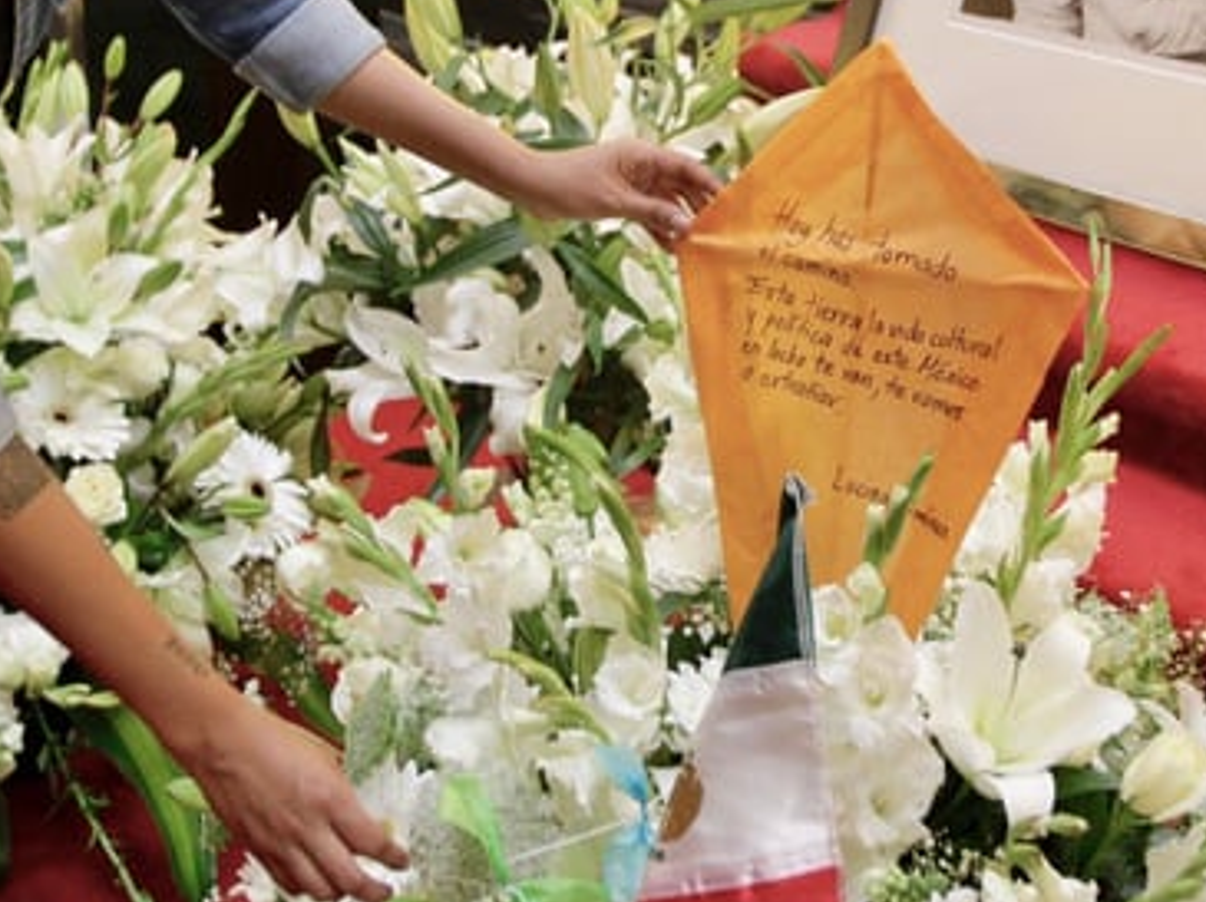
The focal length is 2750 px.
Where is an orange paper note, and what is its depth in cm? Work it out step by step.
Position in the image: (867, 328)
Edges: (834, 579), (893, 51)
Apparent size = sqrt((893 - 834)**2 + (579 - 51)**2) = 531 px
Physical size ~ 33.2 cm
Depth = focal length * physical size / apparent size = 2750 * 33.2 / 531 = 171.9 cm
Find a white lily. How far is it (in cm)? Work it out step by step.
Position in the image: (1016, 705)
Edges: (963, 589), (1055, 794)
Apparent size = sqrt((1055 - 963)**2 + (794 - 589)**2) = 225 px
Physical size ~ 13.3 cm
Depth = focal length * physical size / apparent size = 2750 * 13.3 / 225 = 162.6 cm
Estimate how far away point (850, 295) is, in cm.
172.9
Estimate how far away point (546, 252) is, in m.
2.36
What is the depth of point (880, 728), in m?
1.56
